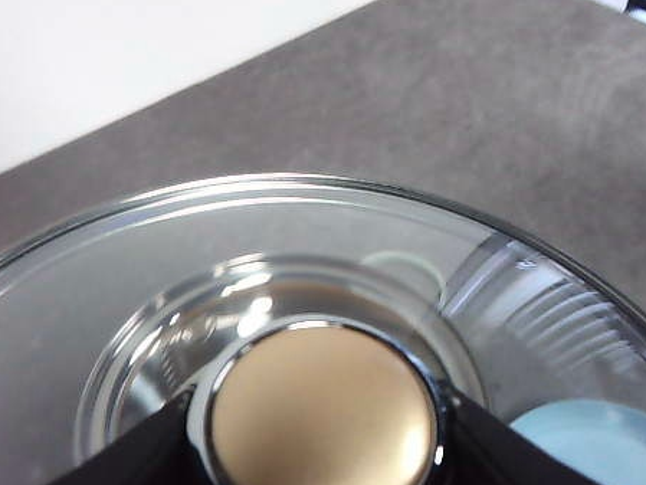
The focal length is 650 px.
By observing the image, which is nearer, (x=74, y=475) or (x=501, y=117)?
(x=74, y=475)

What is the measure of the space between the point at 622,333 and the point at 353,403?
0.321ft

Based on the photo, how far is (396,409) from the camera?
0.332 ft

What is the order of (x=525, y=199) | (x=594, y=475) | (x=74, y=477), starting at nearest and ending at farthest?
(x=74, y=477) → (x=594, y=475) → (x=525, y=199)

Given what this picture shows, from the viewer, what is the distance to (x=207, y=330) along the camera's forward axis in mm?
170

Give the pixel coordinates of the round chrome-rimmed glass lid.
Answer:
(51,313)

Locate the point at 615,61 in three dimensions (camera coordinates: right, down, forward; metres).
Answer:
(0.377, -0.234, 0.863)

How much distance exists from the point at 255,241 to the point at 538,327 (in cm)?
8.0

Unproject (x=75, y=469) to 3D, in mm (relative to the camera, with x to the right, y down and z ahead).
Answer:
(-35, 33, 92)

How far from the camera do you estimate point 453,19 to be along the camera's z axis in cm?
94.2

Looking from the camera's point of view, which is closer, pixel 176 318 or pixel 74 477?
pixel 74 477

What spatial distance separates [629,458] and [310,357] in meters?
0.09

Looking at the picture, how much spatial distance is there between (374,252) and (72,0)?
0.61m

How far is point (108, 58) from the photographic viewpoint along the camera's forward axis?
2.428 feet

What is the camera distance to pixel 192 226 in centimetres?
18.4

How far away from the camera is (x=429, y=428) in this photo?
0.10m

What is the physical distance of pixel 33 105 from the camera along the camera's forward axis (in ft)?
2.32

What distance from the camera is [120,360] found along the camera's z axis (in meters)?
0.17
